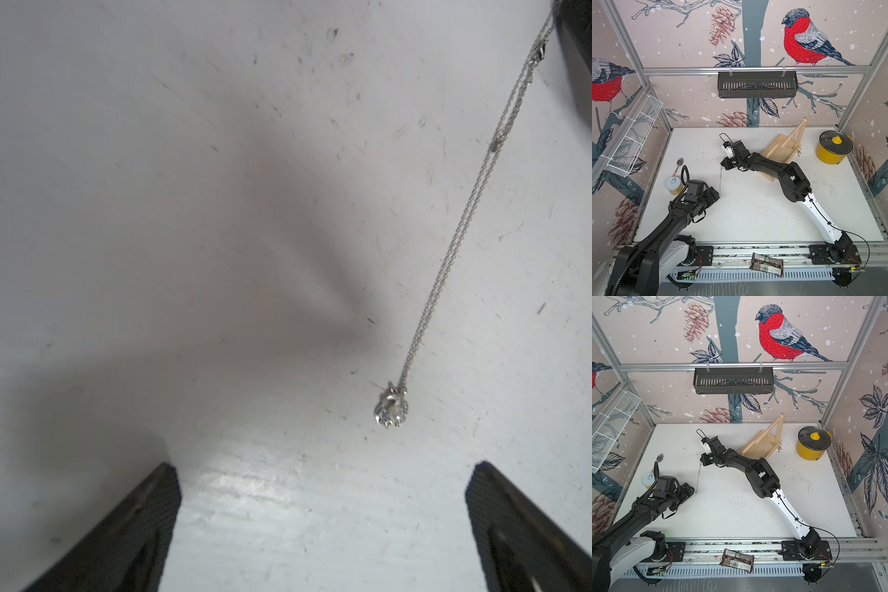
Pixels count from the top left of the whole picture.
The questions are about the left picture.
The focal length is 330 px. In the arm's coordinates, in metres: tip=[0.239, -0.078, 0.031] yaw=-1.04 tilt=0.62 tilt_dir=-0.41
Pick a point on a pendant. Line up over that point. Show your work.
Pendant: at (392, 409)
Going straight down, the gripper lands at: (289, 440)
Gap right in the image ~ 0.044 m
Gap up in the image ~ 0.001 m
Image right, in the arm's axes = (cos(yaw), sin(yaw)) = (cos(-1.04), sin(-1.04)) = (0.506, -0.862)
Image up, in the arm's axes = (-sin(yaw), cos(yaw)) = (0.862, 0.506)
Move = gap right * image right + gap up * image up = 0.044 * (0.506, -0.862) + 0.001 * (0.862, 0.506) = (0.023, -0.037) m
New position = tip + move = (0.239, -0.078) + (0.023, -0.037) = (0.262, -0.115) m
Distance to move = sqrt(0.023**2 + (-0.037)**2) = 0.044 m
Already lined up (within 0.02 m)? 0.044 >= 0.02, so no
